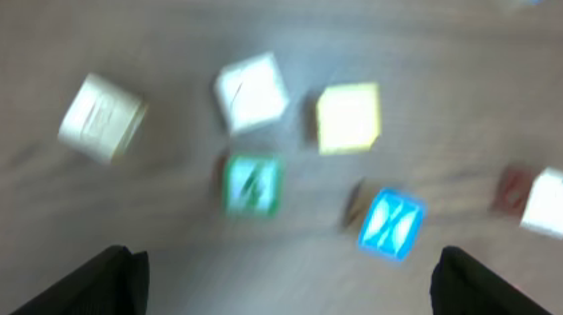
Explaining to a person looking back at the camera: is the teal-faced cube seen at (x=253, y=171) on their right or left relative to the cream cube seen at (x=104, y=115)?
left
If the image is turned a quarter turn clockwise, does the teal-faced cube seen at (x=253, y=171) end up lower or higher than the cream cube seen at (x=104, y=115)?
lower
